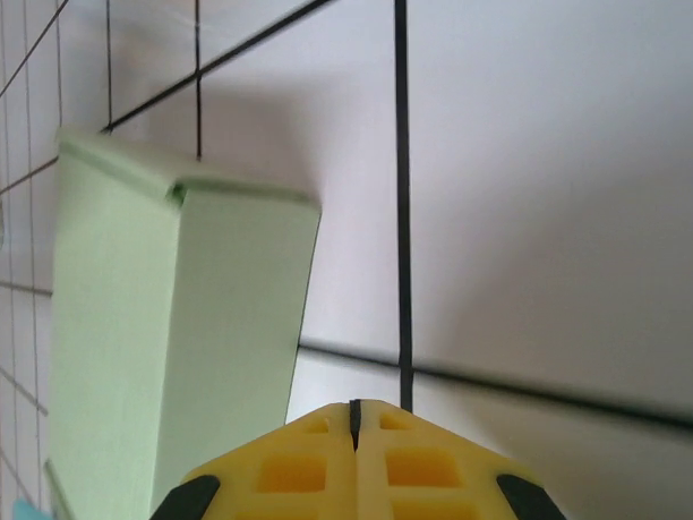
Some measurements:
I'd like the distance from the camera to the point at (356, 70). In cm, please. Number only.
11.8
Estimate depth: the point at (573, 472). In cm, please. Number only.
8.3
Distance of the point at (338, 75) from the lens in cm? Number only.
12.3
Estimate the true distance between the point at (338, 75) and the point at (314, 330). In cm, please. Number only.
7.3
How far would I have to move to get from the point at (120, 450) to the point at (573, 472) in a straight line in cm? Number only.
12.1
